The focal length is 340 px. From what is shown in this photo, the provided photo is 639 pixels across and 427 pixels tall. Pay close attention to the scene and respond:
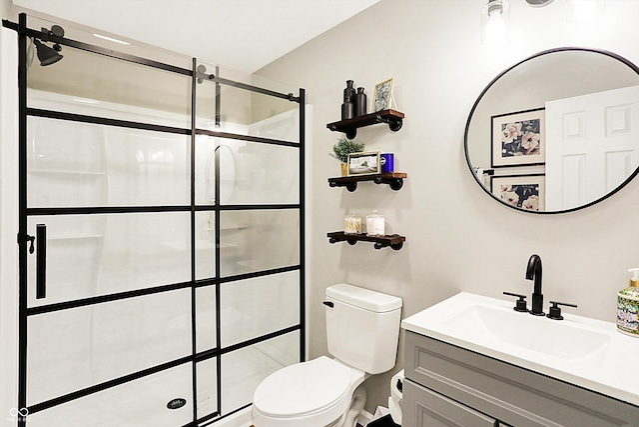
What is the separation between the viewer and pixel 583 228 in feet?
4.14

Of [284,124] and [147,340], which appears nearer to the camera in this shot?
[147,340]

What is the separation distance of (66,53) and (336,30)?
1488 millimetres

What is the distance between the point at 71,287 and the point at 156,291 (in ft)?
1.24

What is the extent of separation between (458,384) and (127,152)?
1.77 meters

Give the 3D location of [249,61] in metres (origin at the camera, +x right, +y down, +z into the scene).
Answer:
(-0.57, -1.22, 2.75)

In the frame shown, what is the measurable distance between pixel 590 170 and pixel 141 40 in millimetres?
2712

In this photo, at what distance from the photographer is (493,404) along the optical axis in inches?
40.3

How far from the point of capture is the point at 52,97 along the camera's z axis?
151cm

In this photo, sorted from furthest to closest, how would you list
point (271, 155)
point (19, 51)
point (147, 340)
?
point (271, 155), point (147, 340), point (19, 51)

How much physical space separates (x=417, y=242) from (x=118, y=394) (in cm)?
171

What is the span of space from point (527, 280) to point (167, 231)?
174 cm

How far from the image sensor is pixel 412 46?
5.84 ft

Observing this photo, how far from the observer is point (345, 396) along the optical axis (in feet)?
5.35

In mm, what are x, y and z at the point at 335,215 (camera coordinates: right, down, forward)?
(108, 13, 2246)

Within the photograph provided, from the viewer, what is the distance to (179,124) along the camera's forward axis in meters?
1.87

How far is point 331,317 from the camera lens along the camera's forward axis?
1986 millimetres

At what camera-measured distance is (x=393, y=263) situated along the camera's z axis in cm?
188

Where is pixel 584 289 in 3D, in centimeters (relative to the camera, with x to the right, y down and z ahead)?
(98, 28, 126)

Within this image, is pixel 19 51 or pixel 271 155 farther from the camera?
pixel 271 155

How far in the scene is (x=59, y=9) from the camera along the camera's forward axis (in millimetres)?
1995

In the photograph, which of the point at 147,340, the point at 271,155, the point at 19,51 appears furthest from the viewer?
the point at 271,155

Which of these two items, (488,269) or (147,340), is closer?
(488,269)
